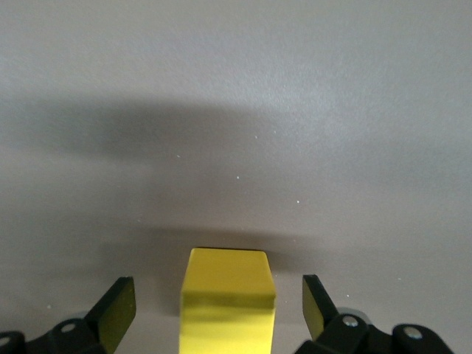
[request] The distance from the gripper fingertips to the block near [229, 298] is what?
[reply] 2.0 cm
